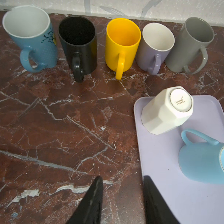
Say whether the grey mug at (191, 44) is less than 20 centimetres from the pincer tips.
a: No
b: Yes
a: No
